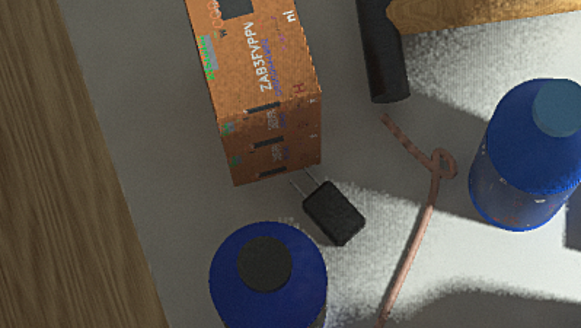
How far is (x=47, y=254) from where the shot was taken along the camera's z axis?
198.7cm

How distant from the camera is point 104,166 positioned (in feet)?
6.603

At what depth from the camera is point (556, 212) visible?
100.1cm

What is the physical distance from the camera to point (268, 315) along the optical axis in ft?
2.823

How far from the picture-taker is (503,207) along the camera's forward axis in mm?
964

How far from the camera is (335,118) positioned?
3.410 feet

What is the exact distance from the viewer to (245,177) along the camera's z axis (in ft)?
3.311

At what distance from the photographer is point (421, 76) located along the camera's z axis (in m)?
1.045
